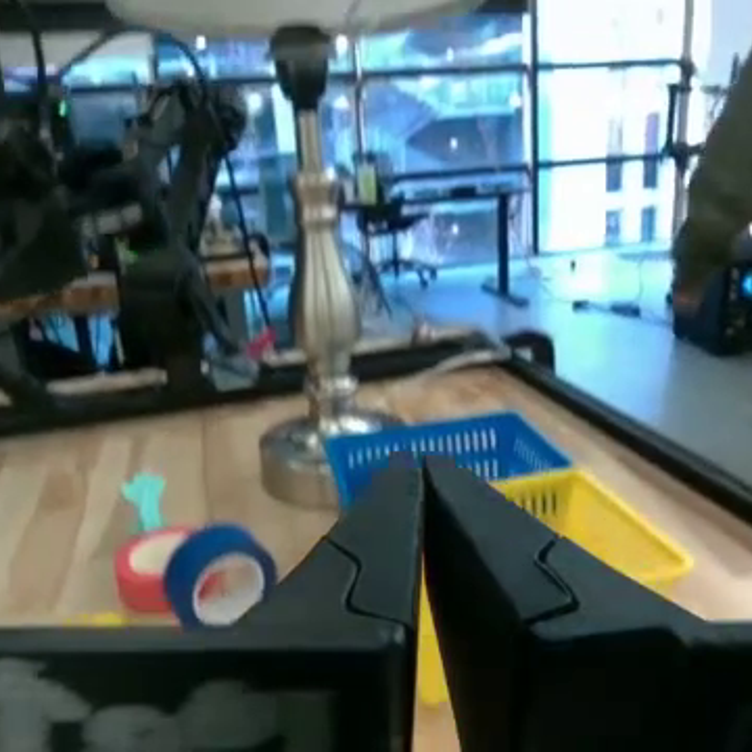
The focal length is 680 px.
**Question:** Is nudging the blue tape roll to the left in the camera frame the way to close the gap between it and the gripper?
**Answer:** No

**Question:** If I flick the blue tape roll sideways toward whichever left-or-right border of the image is closest, does it go left or right?
**Answer:** Left

